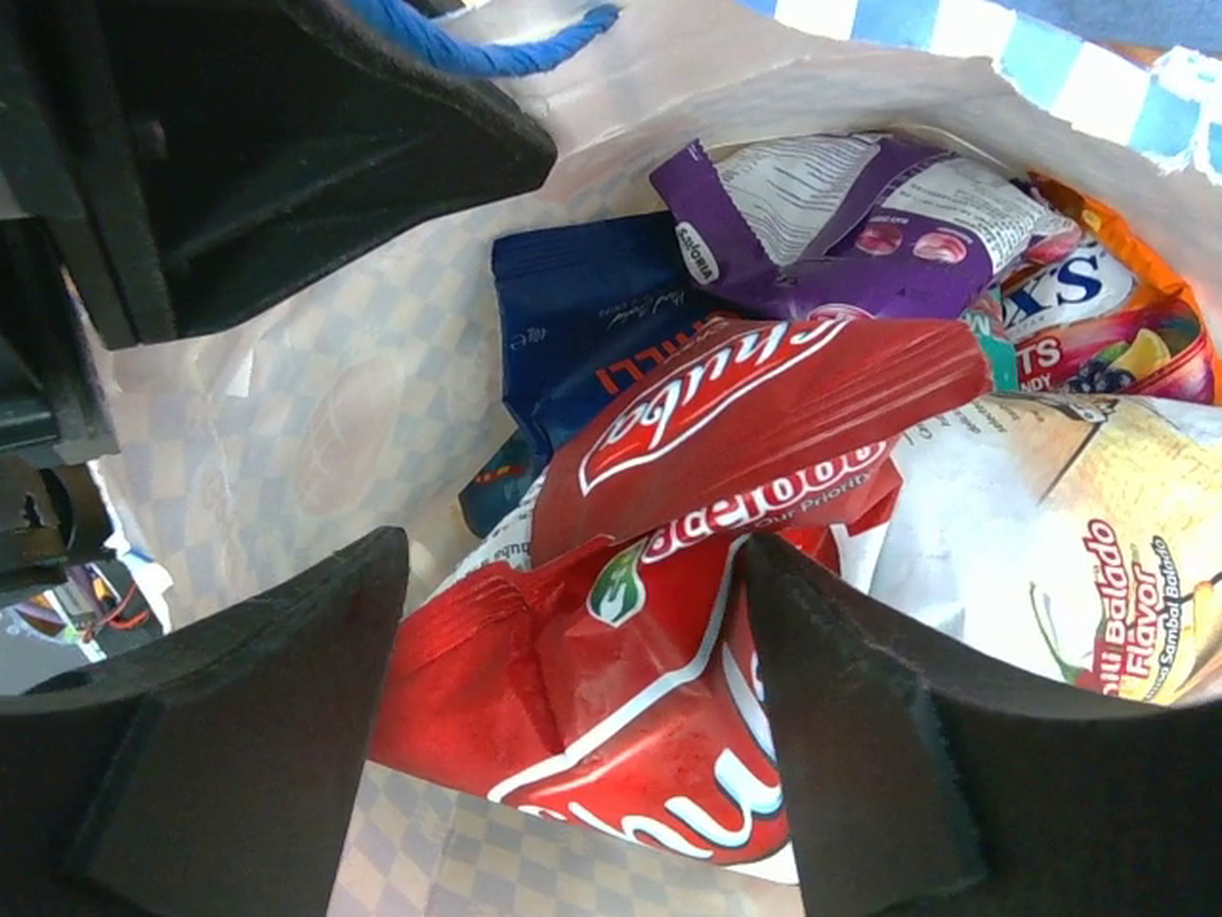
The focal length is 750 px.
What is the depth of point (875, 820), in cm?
8.0
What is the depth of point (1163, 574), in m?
0.173
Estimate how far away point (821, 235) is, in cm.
27.0
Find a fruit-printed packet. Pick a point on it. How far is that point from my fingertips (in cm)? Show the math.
Where the fingertips would meet: pixel (573, 551), depth ~ 14.9 cm
Fruit-printed packet: pixel (875, 224), depth ~ 25.9 cm
Forward = object depth - fingertip depth = 25.9 - 14.9 = 11.0 cm
Right of the fingertips ~ 10.1 cm
Down from the fingertips ~ -10.0 cm
Straight-line distance = sqrt(forward**2 + right**2 + down**2) = sqrt(11.0**2 + 10.1**2 + (-10.0)**2) = 18.0 cm
